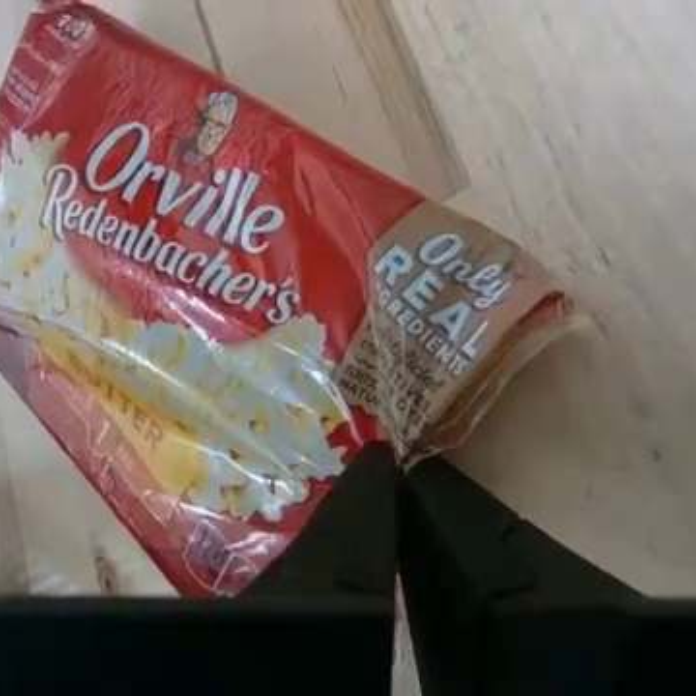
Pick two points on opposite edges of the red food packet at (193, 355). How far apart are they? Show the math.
Physical size ≈ 8.4 cm
Endpoints: (110, 505), (316, 137)
Apparent size = √((316 - 110)² + (505 - 137)²) = 422 px
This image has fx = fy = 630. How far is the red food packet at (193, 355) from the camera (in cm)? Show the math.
Depth = focal length · physical size / apparent size = 630 · 8.4 / 422 = 12.5 cm
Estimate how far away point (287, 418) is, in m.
0.109
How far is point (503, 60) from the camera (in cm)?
11.6
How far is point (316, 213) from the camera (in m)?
0.110
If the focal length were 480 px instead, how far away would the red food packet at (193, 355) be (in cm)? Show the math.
Depth = focal length · physical size / apparent size = 480 · 8.4 / 422 = 9.6 cm
